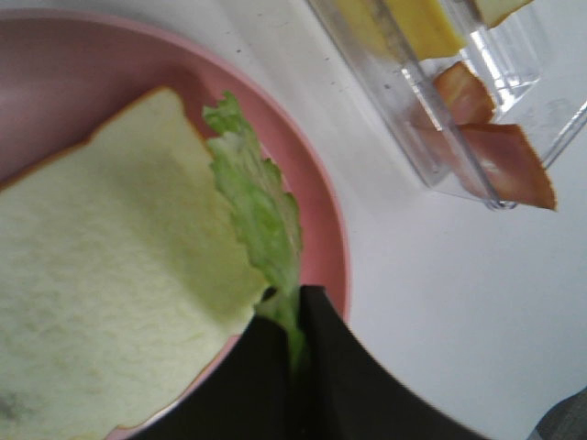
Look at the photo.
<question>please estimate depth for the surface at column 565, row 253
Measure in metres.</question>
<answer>Its depth is about 0.323 m.</answer>
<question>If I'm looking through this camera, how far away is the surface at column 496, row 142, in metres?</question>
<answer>About 0.190 m.</answer>
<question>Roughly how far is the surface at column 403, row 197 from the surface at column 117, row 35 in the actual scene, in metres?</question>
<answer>About 0.168 m, straight-line.</answer>
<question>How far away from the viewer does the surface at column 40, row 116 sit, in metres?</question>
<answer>I'd say 0.175 m.</answer>
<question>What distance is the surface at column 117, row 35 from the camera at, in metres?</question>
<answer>0.165 m, roughly.</answer>
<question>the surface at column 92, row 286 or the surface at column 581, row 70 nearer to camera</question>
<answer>It's the surface at column 92, row 286.</answer>
